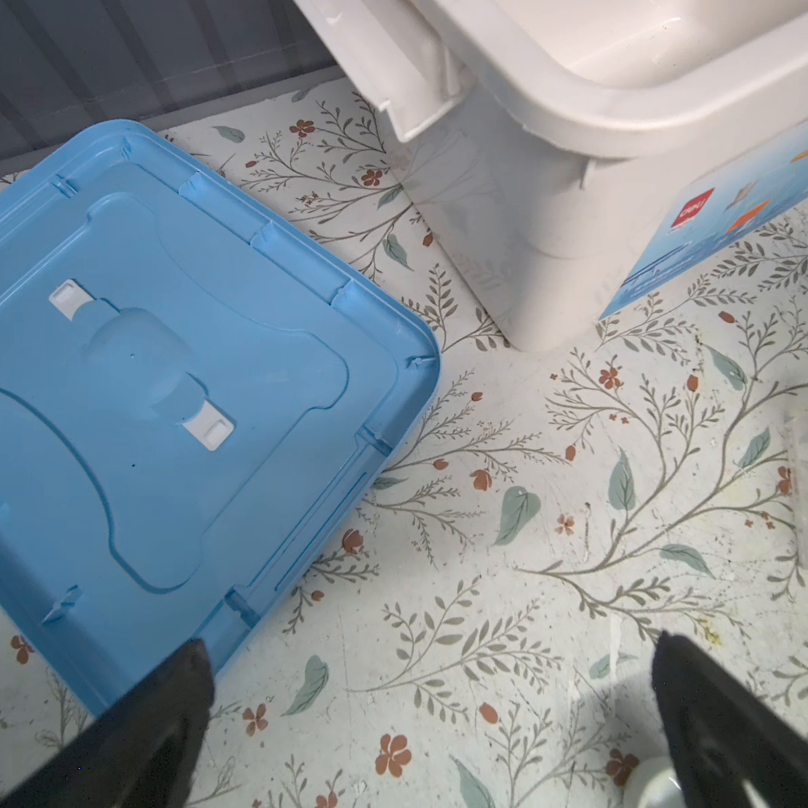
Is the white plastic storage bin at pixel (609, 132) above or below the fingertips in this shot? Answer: The white plastic storage bin at pixel (609, 132) appears above the fingertips in the shot.
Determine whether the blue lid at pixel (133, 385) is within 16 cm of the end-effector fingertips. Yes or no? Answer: no
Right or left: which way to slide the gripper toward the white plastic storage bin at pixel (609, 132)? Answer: The white plastic storage bin at pixel (609, 132) is positioned to the gripper's right.
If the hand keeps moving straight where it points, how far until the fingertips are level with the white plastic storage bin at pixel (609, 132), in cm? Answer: The forward offset of the white plastic storage bin at pixel (609, 132) from the gripper's fingertips along the gripper's pointing direction is 6.2 cm.
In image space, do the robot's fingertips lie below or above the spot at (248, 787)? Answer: The robot's fingertips appear above the spot at (248, 787) in the picture.
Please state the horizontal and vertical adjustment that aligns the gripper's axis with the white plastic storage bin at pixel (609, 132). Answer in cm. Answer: To center the white plastic storage bin at pixel (609, 132) on the tool axis, the gripper moves 4.4 cm right and 9.3 cm up.
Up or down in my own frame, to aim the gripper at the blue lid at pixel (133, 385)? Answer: To aim directly at the blue lid at pixel (133, 385), the end effector must shift, in its own frame, down.
